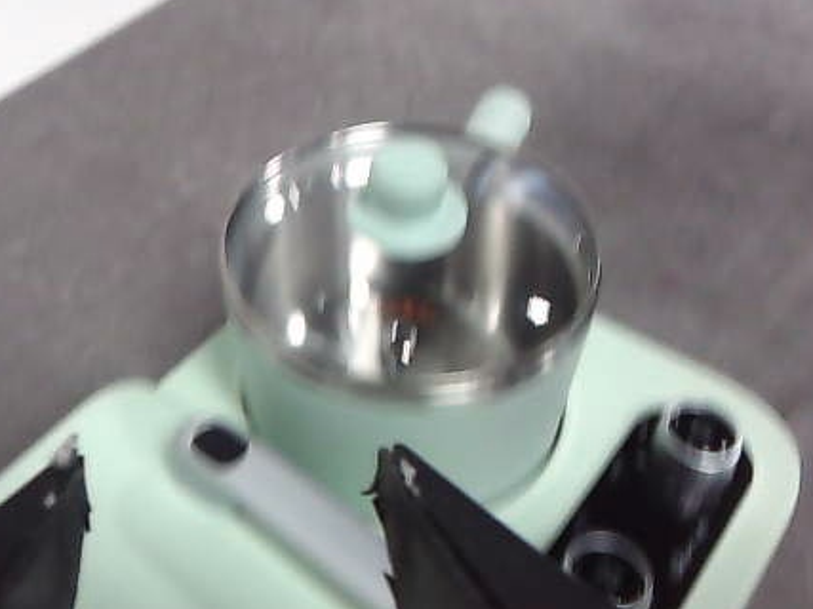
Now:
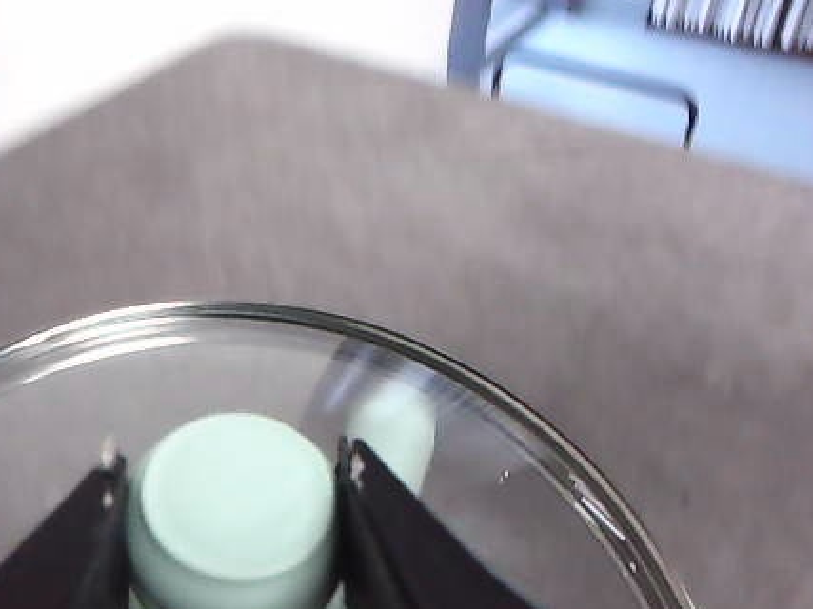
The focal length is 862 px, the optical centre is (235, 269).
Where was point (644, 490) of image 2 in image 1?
[699, 197]
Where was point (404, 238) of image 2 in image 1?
[532, 31]
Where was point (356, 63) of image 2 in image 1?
out of view
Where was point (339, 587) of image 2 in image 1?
moved
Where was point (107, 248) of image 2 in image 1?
[291, 46]
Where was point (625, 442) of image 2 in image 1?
[691, 168]
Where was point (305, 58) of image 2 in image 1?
out of view
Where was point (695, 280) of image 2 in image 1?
[779, 55]
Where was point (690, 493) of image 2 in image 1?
[735, 199]
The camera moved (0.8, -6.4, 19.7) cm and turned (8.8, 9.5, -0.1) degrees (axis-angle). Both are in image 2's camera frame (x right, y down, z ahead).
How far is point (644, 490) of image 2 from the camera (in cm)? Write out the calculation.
In image 1: (699, 197)
Lens distortion: small
Without the rotation = (699, 197) rotated by (-8.8, -9.5, 0.1) degrees = (528, 331)
Shift in y = 331 - 490 = -159 px
Pixels from centre = 331 - 269 = 62 px
Depth = (focal length * move down - pixels from centre * move ahead) / shift = (862 * (-6.4) - 62 * 19.7) / (-159) = (-5516.8 - 1221.4) / (-159) = -6738.2 / (-159) = 42.4 cm
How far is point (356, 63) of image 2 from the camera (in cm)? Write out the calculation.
In image 1: out of view, so can't triangulate
Depth ~ 85.6 cm
